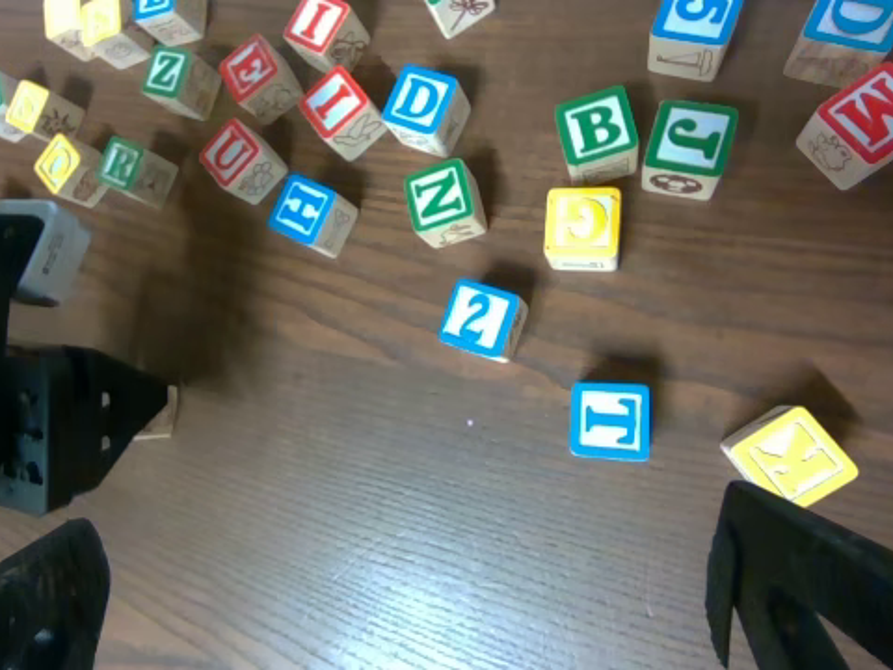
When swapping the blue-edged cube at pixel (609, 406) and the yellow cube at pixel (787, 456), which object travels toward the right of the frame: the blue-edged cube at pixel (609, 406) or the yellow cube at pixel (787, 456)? The blue-edged cube
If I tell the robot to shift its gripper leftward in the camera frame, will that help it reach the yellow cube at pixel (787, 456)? No
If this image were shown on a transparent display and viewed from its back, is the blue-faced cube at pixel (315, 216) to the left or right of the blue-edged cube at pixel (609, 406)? Right
